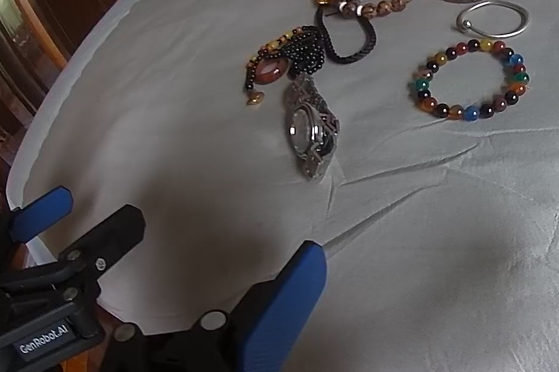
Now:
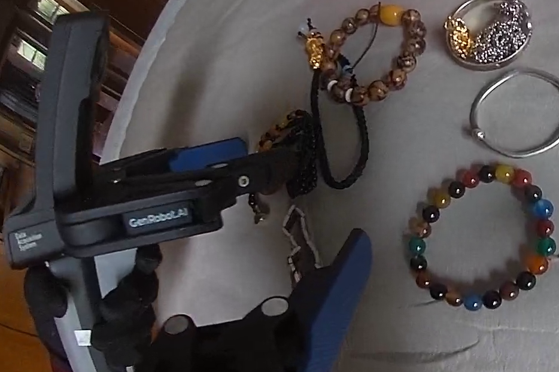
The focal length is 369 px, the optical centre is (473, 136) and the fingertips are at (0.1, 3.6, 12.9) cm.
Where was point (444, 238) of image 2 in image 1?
[443, 80]
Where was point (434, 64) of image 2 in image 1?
[425, 1]
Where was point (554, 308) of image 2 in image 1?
[534, 116]
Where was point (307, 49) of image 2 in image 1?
out of view
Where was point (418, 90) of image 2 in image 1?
[413, 12]
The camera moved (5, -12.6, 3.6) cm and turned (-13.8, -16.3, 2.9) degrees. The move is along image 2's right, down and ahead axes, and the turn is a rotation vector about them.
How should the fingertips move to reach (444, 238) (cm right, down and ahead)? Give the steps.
Same point in image 1: (443, 80)
Lens distortion: small
Without the rotation = (443, 80) rotated by (13.8, 16.3, -2.9) degrees = (546, -20)
Shift in y = -20 - 238 = -258 px
Pixels from centre = -20 - 136 = -156 px
Depth = (focal length * move down - pixels from centre * move ahead) / shift = (369 * (-12.6) - (-156) * 3.6) / (-258) = (-4649.4 - (-561.6)) / (-258) = -4087.8 / (-258) = 15.8 cm
Right of the camera = (x - centre x) * depth / focal length = (444 - 473) * 15.8 / 369 = -1.2 cm
Down from the camera = (y - centre y) * depth / focal length = (238 - 136) * 15.8 / 369 = 4.4 cm
Offset = (right, down, depth) - fingertips = (-1.2, 4.4, 15.8) - (0.1, 3.6, 12.9) = (-1.3, 0.8, 2.9) cm
Between the fingers? no
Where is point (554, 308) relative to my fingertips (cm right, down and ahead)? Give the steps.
Same point in image 1: (534, 116)
Lens distortion: significant, but it mostly cancels in the depth
Without the rotation = (534, 116) rotated by (13.8, 16.3, -2.9) degrees = (653, 10)
Shift in y = 10 - 308 = -298 px
Pixels from centre = 10 - 136 = -126 px
Depth = (focal length * move down - pixels from centre * move ahead) / shift = (369 * (-12.6) - (-126) * 3.6) / (-298) = (-4649.4 - (-453.6)) / (-298) = -4195.8 / (-298) = 14.1 cm
Right of the camera: about 3.4 cm
Down from the camera: about 7.3 cm
Offset = (right, down, depth) - fingertips = (3.4, 7.3, 14.1) - (0.1, 3.6, 12.9) = (3.3, 3.7, 1.2) cm
Between the fingers? no
